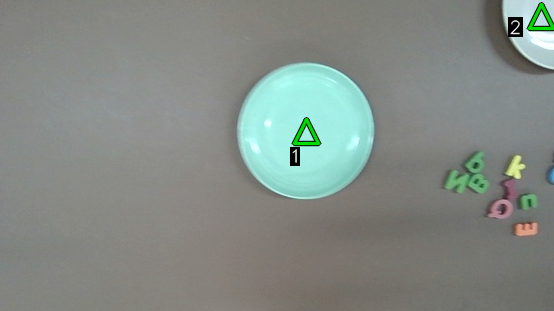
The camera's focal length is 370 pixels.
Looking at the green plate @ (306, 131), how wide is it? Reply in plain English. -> The green plate @ (306, 131): about 8.0 in.
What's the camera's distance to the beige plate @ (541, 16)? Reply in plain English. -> Somewhere near 21.3 in.
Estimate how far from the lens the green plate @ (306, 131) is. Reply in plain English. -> Somewhere near 22.7 in.
